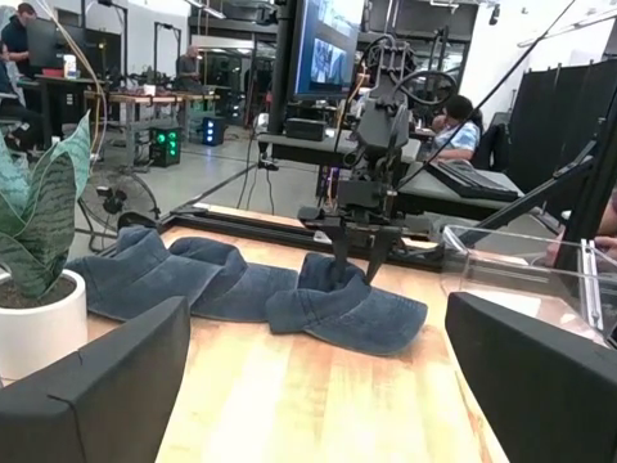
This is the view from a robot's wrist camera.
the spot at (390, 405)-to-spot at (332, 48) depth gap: 932 mm
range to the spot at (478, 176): 1305 mm
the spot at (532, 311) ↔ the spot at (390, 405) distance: 323 mm
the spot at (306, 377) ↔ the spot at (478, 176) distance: 1055 mm
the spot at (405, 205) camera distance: 1177 mm
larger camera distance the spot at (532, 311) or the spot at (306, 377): The spot at (532, 311)
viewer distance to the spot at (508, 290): 616 mm
